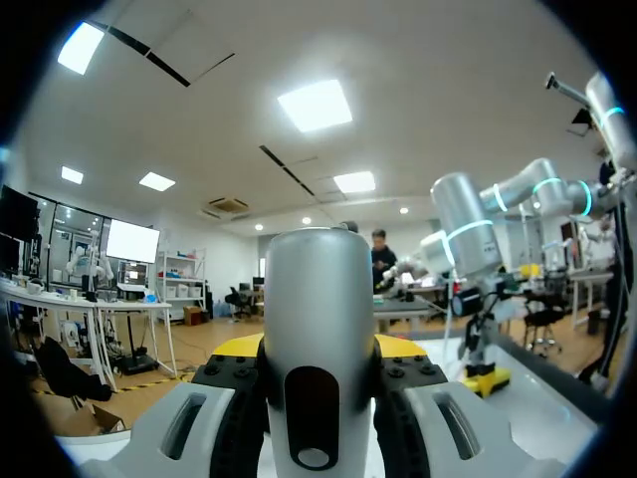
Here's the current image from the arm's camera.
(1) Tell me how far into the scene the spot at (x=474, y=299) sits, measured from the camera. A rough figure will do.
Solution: About 0.3 m
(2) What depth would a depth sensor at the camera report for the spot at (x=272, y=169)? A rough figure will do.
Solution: About 3.0 m
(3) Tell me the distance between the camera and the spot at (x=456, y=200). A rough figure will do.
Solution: About 0.3 m
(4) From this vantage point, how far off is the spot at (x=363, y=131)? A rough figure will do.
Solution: About 2.2 m
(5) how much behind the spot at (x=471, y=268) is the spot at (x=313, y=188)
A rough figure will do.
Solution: About 3.4 m
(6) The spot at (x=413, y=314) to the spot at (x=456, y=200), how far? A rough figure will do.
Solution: About 1.4 m
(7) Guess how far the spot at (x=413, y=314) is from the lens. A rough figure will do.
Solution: About 1.5 m
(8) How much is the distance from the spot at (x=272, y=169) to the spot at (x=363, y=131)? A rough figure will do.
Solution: About 1.5 m
